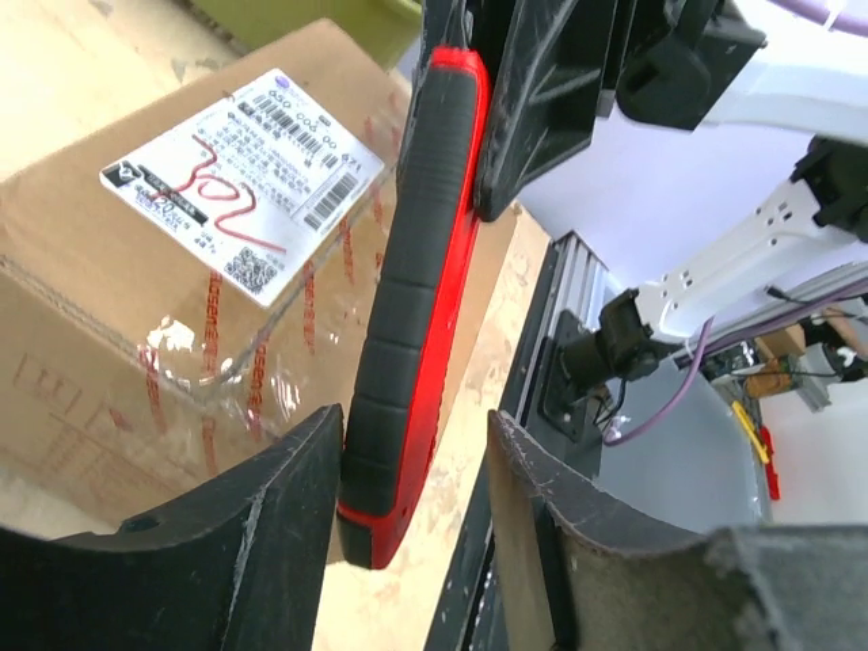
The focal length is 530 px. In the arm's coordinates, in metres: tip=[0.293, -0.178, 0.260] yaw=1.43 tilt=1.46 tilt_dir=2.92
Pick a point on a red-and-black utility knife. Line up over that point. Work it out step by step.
Red-and-black utility knife: at (393, 419)
Where the gripper would land: (413, 417)
Gap right in the image ≈ -0.011 m
Gap up in the image ≈ -0.007 m
Image right, in the arm's axes = (cos(yaw), sin(yaw)) = (cos(1.43), sin(1.43)) = (0.140, 0.990)
Image up, in the arm's axes = (-sin(yaw), cos(yaw)) = (-0.990, 0.140)
Move = gap right × image right + gap up × image up = -0.011 × (0.140, 0.990) + (-0.007) × (-0.990, 0.140) = (0.005, -0.012) m
Goal = tip + move = (0.293, -0.178) + (0.005, -0.012) = (0.298, -0.190) m
Distance to move = √(0.005² + (-0.012)²) = 0.013 m
Lined up before moving (within 0.02 m)? 0.013 < 0.02, so yes
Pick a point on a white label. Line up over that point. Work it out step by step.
White label: at (251, 182)
Where the gripper would land: (413, 417)
Gap right in the image ≈ -0.047 m
Gap up in the image ≈ 0.120 m
Image right, in the arm's axes = (cos(yaw), sin(yaw)) = (cos(1.43), sin(1.43)) = (0.140, 0.990)
Image up, in the arm's axes = (-sin(yaw), cos(yaw)) = (-0.990, 0.140)
Move = gap right × image right + gap up × image up = -0.047 × (0.140, 0.990) + 0.120 × (-0.990, 0.140) = (-0.125, -0.030) m
Goal = tip + move = (0.293, -0.178) + (-0.125, -0.030) = (0.168, -0.208) m
Distance to move = √((-0.125)² + (-0.030)²) = 0.129 m
Lined up before moving (within 0.02 m)? 0.129 ≥ 0.02, so no
